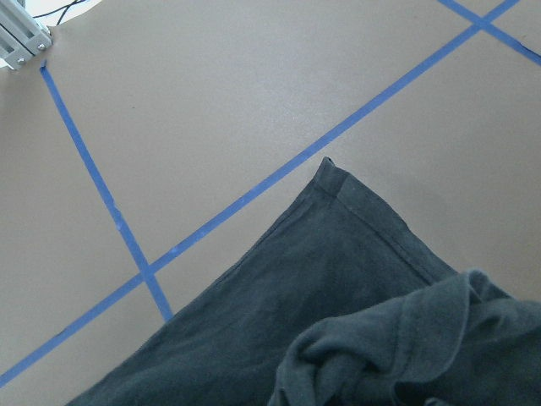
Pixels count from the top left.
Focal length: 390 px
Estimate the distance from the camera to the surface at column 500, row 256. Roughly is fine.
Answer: About 11 inches from the camera.
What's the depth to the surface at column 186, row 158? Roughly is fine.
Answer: About 16 inches from the camera.
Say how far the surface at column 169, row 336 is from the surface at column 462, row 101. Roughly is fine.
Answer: I get 13 inches.
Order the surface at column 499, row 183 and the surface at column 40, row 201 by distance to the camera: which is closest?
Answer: Looks like the surface at column 499, row 183.
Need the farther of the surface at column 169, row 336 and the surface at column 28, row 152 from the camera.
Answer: The surface at column 28, row 152 is more distant.
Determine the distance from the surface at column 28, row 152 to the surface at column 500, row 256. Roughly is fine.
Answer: I'd say 20 inches.
